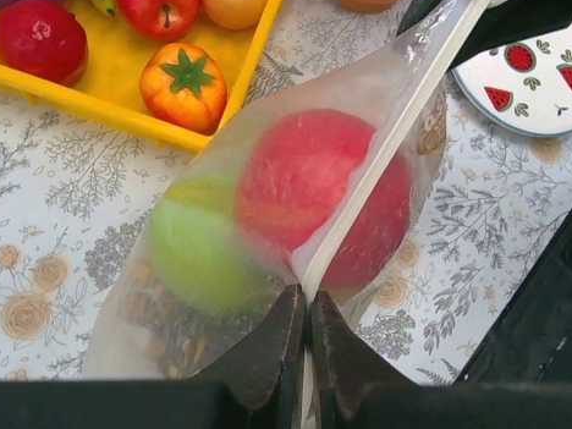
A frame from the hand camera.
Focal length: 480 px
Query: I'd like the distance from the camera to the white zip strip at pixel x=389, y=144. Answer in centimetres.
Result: 13.6 cm or so.
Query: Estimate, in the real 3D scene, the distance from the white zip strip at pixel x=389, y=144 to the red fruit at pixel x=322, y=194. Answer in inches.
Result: Just about 1.2 in.
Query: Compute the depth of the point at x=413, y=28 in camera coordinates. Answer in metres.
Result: I'd estimate 0.162 m.
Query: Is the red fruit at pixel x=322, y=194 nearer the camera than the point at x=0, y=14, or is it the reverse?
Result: The nearer one is the red fruit at pixel x=322, y=194.
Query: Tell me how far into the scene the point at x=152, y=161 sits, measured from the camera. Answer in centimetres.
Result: It's roughly 47.2 cm from the lens.
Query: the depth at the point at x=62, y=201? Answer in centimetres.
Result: 45.0 cm, roughly.
